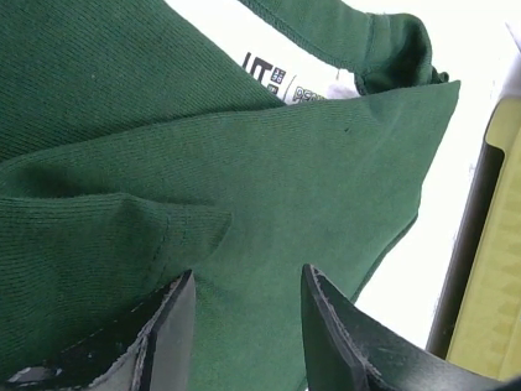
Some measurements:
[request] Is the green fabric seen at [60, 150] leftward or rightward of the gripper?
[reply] Relative to my fingers, the green fabric seen at [60, 150] is on my left.
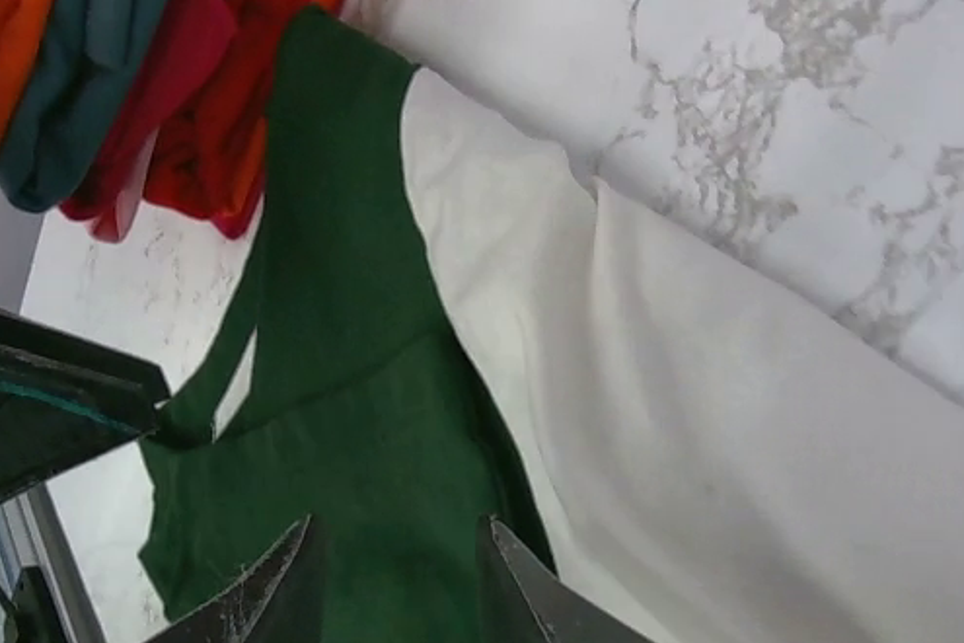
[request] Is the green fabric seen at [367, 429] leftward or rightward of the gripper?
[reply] Relative to my fingers, the green fabric seen at [367, 429] is on my left.
